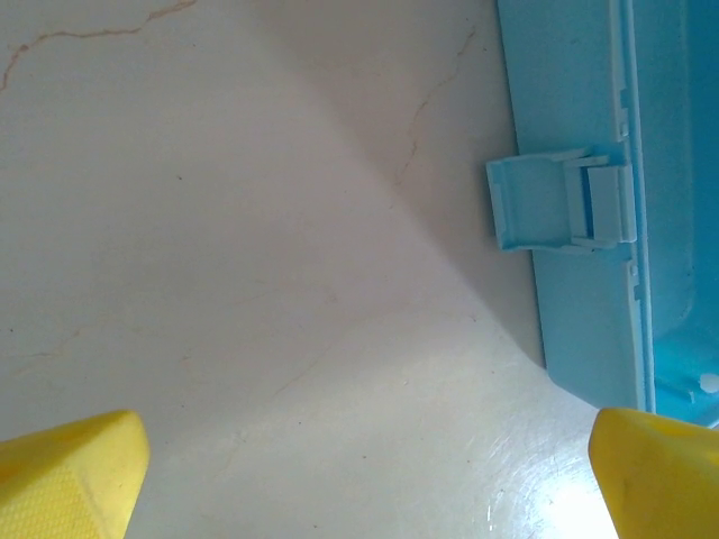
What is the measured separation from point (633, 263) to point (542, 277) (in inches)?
2.44

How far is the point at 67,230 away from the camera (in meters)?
0.164

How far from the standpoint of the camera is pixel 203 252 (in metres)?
0.184

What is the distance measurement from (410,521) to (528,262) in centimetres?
16.3

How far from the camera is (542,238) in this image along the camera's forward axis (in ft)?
0.706

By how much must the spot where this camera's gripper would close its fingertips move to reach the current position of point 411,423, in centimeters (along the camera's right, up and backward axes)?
(2.6, -4.9, -14.6)

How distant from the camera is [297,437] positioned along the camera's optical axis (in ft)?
0.705

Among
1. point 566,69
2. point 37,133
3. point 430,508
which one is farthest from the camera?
point 430,508

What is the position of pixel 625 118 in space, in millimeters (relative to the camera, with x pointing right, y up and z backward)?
(101, 57, -166)

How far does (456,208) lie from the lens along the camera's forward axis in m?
0.227

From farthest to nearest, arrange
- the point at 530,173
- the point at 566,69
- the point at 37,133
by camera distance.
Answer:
the point at 530,173
the point at 566,69
the point at 37,133

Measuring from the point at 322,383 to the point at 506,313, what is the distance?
11.1 cm

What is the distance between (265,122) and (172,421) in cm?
13.4

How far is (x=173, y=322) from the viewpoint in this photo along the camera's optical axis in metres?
0.184

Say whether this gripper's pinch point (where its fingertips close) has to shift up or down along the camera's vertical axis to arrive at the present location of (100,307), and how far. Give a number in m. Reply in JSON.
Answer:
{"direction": "up", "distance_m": 0.020}

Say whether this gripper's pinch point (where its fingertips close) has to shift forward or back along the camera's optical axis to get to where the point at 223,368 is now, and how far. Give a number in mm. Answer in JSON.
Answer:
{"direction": "forward", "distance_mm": 102}

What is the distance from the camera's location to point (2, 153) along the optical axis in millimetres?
153

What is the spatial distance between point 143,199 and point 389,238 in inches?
4.28

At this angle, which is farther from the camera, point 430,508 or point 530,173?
point 430,508

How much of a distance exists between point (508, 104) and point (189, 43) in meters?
0.154

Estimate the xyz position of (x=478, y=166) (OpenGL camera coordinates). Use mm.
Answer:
(61, 53, -227)

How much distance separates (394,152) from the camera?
8.22 inches

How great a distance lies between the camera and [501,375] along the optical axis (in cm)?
25.8

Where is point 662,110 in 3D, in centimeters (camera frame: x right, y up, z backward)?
(18.5, 9.7, -26.8)

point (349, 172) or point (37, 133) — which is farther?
point (349, 172)

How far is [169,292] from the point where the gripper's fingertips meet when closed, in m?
0.122
